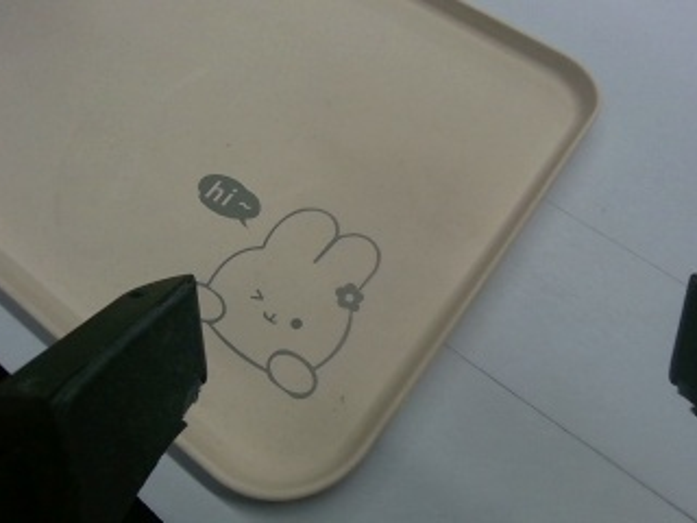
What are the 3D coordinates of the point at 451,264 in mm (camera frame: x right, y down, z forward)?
(45, 1, 202)

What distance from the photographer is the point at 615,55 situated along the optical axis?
0.27 metres

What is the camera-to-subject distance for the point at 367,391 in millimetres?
176

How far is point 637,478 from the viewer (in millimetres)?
165

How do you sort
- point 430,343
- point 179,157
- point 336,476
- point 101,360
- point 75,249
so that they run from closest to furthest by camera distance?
point 101,360 → point 336,476 → point 430,343 → point 75,249 → point 179,157

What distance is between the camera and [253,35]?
0.882 ft

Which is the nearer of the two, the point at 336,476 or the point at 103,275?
the point at 336,476

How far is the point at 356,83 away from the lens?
25.1 cm

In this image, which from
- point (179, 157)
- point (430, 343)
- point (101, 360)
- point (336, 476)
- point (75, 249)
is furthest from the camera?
point (179, 157)

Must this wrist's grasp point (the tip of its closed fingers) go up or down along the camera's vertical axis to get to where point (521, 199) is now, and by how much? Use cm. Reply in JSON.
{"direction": "up", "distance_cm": 3.8}

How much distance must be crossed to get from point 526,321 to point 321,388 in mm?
88

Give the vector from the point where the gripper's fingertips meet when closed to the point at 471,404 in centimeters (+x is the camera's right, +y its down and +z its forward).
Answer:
(2.8, 4.5, 6.4)

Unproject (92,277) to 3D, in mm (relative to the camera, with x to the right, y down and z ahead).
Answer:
(-101, 7, 197)

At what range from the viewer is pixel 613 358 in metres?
0.18

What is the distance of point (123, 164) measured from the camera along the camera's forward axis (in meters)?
0.22

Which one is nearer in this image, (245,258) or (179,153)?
(245,258)

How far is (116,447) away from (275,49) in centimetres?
24.2

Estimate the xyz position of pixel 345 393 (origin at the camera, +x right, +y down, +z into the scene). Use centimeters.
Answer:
(-0.1, 4.9, 17.6)

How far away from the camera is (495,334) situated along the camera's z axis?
188 millimetres

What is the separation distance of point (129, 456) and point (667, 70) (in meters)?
0.33

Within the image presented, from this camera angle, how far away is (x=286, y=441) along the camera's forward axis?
168 mm

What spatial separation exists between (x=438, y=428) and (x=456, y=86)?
0.18 m

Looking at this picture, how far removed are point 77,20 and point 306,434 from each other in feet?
0.84

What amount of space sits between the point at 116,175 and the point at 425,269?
144mm

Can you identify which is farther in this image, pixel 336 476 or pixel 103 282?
pixel 103 282

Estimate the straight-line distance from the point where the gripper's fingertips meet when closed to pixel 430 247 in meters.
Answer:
0.10

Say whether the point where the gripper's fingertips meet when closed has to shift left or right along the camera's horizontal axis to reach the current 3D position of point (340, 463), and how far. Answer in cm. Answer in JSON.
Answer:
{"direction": "left", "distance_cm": 2.1}
